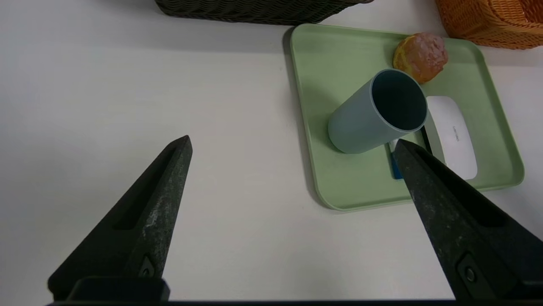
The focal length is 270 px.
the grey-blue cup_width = 7cm
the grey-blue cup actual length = 11cm
